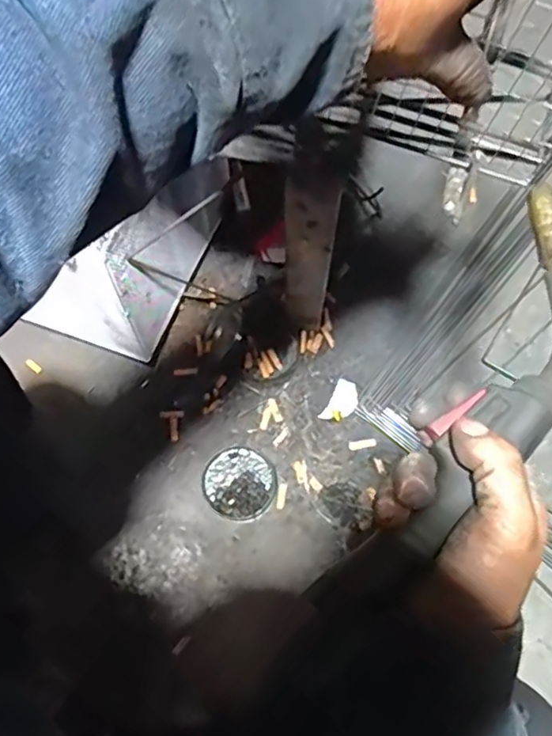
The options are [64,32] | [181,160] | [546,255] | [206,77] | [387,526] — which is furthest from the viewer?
[546,255]

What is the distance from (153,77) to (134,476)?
678mm

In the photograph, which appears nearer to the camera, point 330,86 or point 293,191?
point 330,86

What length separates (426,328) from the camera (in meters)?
0.861

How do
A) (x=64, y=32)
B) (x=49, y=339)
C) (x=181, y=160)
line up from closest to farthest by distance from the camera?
(x=64, y=32) < (x=181, y=160) < (x=49, y=339)

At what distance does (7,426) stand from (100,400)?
36.5 cm

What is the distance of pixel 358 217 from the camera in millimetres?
874

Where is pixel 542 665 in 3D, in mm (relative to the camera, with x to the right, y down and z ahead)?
(329, 367, 708)

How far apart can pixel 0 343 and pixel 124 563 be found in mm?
343

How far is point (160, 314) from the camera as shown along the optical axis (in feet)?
2.622

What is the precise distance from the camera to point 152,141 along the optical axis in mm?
206

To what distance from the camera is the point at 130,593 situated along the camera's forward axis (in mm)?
757

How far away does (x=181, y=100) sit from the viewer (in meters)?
0.202

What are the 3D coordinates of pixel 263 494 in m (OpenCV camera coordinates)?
(-0.016, 0.164, 0.754)

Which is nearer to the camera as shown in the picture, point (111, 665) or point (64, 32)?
point (64, 32)

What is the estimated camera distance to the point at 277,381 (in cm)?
82.2

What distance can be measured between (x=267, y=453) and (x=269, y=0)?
64.7 centimetres

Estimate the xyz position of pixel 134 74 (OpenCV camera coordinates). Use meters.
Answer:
(-0.044, -0.091, 0.188)

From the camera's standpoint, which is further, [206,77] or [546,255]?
[546,255]

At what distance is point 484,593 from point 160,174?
8.53 inches

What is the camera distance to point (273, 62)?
0.211 meters

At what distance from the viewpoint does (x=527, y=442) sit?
11.20 inches

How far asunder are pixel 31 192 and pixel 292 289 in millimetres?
532
